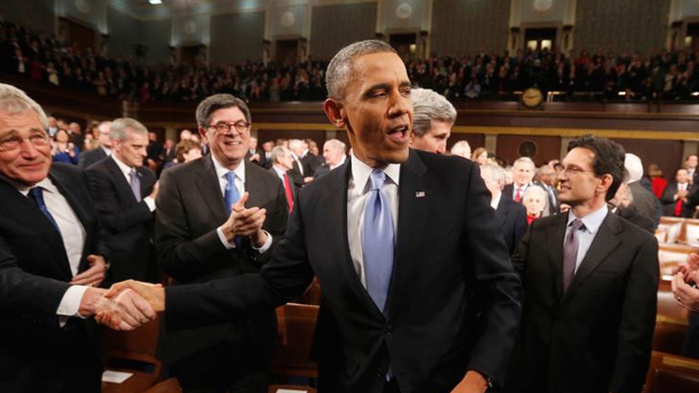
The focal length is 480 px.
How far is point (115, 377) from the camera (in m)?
2.758
